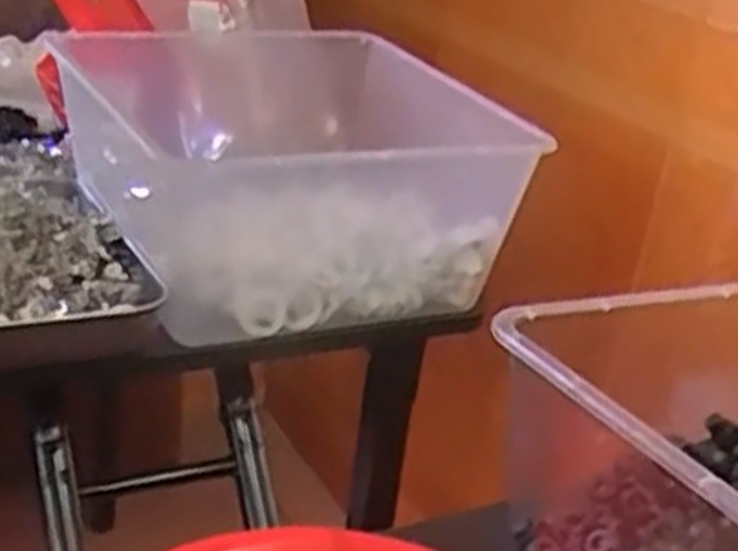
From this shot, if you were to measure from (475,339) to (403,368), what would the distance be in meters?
0.062

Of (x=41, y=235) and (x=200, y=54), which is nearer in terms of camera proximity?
(x=41, y=235)

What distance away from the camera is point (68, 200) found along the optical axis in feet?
2.550

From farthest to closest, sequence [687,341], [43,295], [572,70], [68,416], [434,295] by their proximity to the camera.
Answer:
[572,70] > [68,416] > [434,295] > [43,295] > [687,341]

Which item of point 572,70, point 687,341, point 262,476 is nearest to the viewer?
point 687,341

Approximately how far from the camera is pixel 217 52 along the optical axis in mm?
952

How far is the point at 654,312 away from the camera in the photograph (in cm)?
54.6

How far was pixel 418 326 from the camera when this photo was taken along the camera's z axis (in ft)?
2.719

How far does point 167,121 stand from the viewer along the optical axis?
1.033 m

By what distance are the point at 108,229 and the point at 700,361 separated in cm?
41.4

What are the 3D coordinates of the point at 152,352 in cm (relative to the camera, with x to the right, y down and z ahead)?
(-13.7, 4.9, 69.5)

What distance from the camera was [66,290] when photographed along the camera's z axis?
702 millimetres

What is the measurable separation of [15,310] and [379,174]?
29.6 centimetres

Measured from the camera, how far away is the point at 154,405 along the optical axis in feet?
3.510

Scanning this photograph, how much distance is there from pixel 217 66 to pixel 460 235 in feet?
0.962

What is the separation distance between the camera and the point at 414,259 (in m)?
0.803

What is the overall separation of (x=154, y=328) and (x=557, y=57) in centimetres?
81.2

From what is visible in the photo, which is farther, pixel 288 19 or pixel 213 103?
pixel 288 19

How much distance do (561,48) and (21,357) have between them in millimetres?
897

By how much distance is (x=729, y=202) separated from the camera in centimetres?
116.8

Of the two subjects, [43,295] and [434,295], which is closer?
[43,295]

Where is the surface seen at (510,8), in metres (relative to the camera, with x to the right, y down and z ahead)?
(0.172, -0.327, 1.367)

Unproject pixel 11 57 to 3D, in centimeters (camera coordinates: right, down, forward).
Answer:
(-35.7, -21.8, 110.8)
